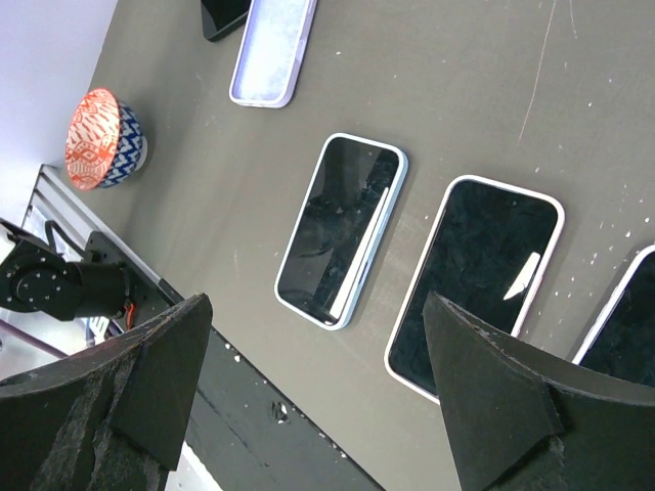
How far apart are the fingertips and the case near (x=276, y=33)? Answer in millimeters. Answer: Estimated at 331 millimeters.
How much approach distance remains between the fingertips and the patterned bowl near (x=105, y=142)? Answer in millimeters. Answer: 311 millimeters more.
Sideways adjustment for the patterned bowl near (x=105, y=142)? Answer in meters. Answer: Approximately 0.252 meters to the left.
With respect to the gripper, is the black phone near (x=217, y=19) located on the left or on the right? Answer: Pretty sure it's left.
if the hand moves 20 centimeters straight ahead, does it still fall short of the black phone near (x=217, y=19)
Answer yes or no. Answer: yes
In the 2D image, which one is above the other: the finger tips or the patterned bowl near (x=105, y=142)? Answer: In the 2D image, the patterned bowl near (x=105, y=142) is above the finger tips.
